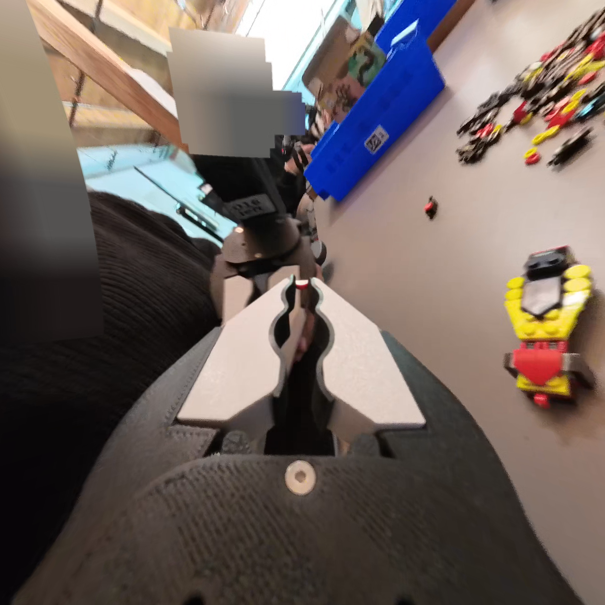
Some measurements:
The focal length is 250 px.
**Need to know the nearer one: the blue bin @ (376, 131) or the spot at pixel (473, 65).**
The spot at pixel (473, 65)

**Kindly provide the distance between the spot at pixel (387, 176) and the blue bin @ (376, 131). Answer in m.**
0.128 m

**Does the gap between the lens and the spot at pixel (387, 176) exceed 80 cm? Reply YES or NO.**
NO

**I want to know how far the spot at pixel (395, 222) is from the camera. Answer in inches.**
12.7 in

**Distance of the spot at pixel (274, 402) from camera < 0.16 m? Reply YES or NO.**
YES

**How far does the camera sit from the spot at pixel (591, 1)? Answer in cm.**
24.9 cm

